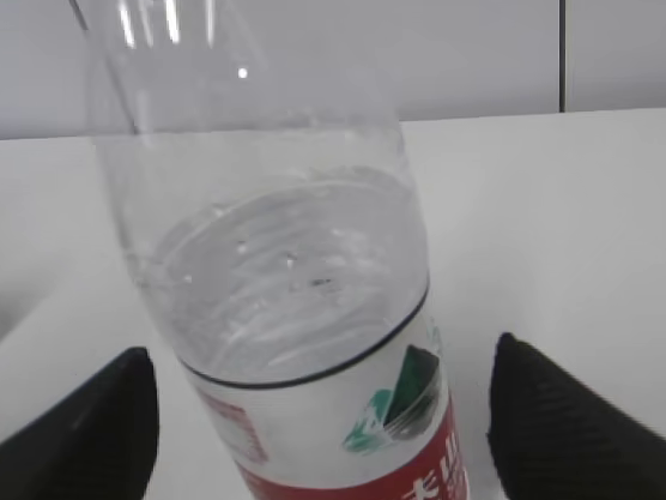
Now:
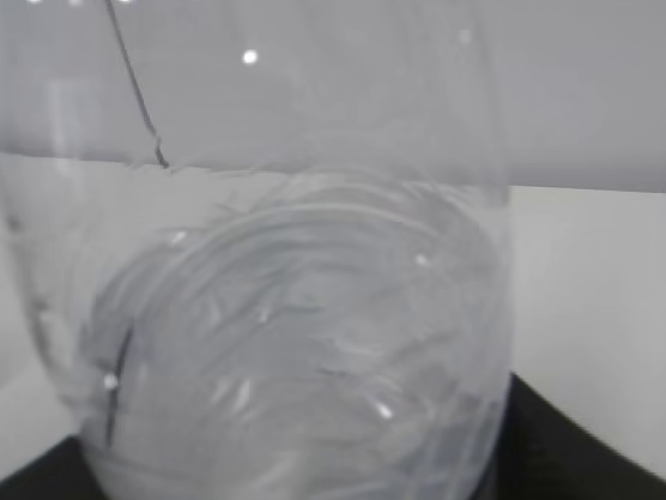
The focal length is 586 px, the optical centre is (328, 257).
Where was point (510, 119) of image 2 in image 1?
[434, 66]
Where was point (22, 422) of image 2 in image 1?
[70, 339]
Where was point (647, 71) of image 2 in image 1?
[534, 19]
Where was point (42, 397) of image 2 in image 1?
[81, 320]
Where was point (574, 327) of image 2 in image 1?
[490, 219]
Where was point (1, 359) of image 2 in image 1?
[35, 299]
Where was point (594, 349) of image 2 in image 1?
[504, 231]
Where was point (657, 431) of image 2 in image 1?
[546, 275]
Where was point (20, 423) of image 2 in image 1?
[69, 340]
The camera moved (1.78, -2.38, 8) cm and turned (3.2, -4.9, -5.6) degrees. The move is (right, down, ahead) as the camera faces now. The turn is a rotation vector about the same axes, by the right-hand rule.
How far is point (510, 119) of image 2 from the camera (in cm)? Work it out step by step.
Same point in image 1: (434, 66)
Lens distortion: small
Without the rotation = (434, 66) rotated by (-3.2, 4.9, 5.6) degrees = (501, 112)
Disparity in x = 501 − 510 = -9 px, too small to triangulate
Estimated depth ≈ 37.7 cm
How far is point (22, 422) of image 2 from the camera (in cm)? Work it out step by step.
Same point in image 1: (70, 339)
Lens distortion: small
Without the rotation = (70, 339) rotated by (-3.2, 4.9, 5.6) degrees = (118, 347)
Disparity in x = 118 − 22 = 96 px
Pixels from centre = 118 − 328 = -210 px
Depth = (focal length × move right − pixels from centre × move ahead) / disparity = (586 × 1.78 − (-210) × 8) / 96 = (1043.08 − (-1680)) / 96 = 2723.08 / 96 = 28.4 cm
